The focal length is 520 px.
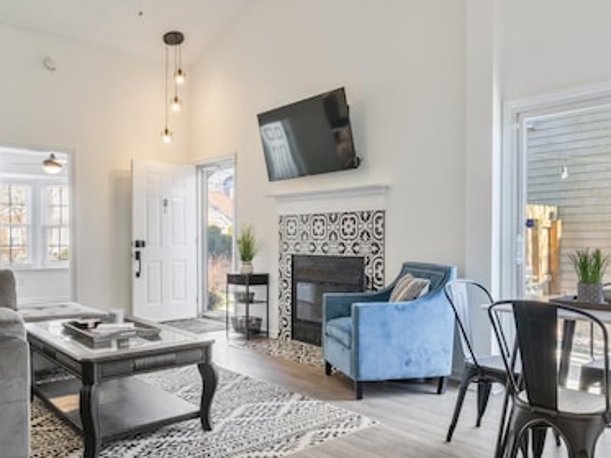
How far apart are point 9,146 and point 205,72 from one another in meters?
2.59

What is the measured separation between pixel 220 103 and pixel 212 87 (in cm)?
30

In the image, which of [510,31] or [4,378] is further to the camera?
[510,31]

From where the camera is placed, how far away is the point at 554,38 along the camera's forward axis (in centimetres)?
373

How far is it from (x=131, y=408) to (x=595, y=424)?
7.83ft

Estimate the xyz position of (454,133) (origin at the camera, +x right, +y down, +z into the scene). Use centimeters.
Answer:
(117, -75, 417)

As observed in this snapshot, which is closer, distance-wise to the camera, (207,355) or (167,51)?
(207,355)

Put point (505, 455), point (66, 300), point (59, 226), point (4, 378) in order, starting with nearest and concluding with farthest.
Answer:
1. point (4, 378)
2. point (505, 455)
3. point (66, 300)
4. point (59, 226)

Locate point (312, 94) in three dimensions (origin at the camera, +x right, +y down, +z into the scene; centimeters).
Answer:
(6, -139, 536)

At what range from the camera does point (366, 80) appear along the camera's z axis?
4842mm

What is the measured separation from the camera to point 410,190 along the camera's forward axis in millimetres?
4491

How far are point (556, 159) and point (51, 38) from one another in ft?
17.8

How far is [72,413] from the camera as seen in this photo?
2888 millimetres

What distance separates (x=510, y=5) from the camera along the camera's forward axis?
3964 mm

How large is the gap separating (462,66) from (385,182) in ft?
3.70

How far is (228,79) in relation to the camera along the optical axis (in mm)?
6428

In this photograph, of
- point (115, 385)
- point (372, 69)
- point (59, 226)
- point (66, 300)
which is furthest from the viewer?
point (59, 226)

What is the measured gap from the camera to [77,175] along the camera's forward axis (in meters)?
6.07

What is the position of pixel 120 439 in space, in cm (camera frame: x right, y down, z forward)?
(-99, 113, 269)

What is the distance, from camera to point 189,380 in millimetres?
3934

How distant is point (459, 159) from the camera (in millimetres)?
4138

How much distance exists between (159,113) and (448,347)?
4.82 meters

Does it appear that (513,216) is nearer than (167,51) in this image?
Yes
